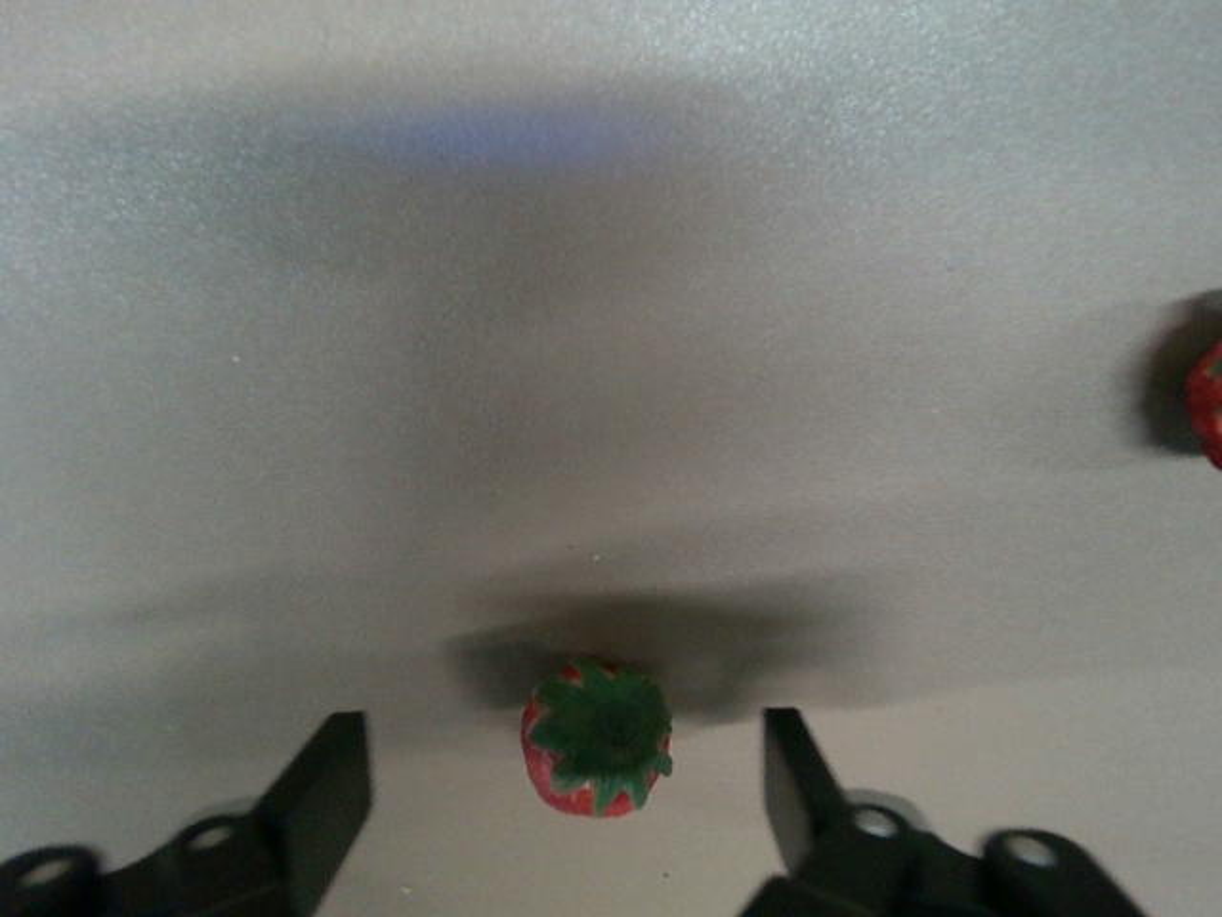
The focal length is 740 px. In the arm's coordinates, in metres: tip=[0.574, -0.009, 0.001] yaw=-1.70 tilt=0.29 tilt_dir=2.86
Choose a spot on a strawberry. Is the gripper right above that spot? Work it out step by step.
Strawberry: pixel (596, 721)
Where the gripper would land: (567, 730)
Gap right in the image ≈ 0.008 m
Gap up in the image ≈ 0.010 m
Image right, in the arm's axes = (cos(yaw), sin(yaw)) = (cos(-1.70), sin(-1.70)) = (-0.129, -0.992)
Image up, in the arm's axes = (-sin(yaw), cos(yaw)) = (0.992, -0.129)
Move = gap right × image right + gap up × image up = 0.008 × (-0.129, -0.992) + 0.010 × (0.992, -0.129) = (0.009, -0.009) m
Goal = tip + move = (0.574, -0.009) + (0.009, -0.009) = (0.583, -0.018) m
Distance to move = √(0.009² + (-0.009)²) = 0.013 m
Lined up (within 0.02 m)? 0.013 < 0.02, so yes
